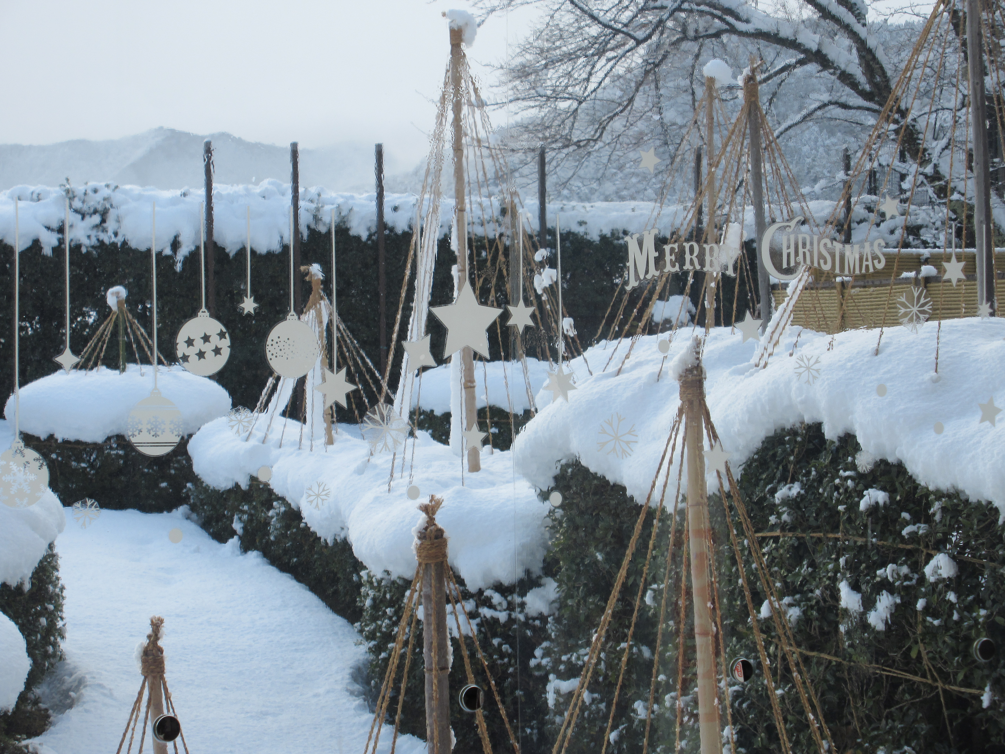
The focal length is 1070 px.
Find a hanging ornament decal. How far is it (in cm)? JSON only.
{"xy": [154, 409], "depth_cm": 114.1}
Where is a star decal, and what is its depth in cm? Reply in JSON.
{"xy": [466, 323], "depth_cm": 117.4}
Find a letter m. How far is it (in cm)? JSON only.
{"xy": [641, 257], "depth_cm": 112.9}
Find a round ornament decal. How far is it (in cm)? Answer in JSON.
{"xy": [203, 345], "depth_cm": 116.0}
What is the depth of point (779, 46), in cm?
113.9
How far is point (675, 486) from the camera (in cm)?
98.0
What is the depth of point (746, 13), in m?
1.14
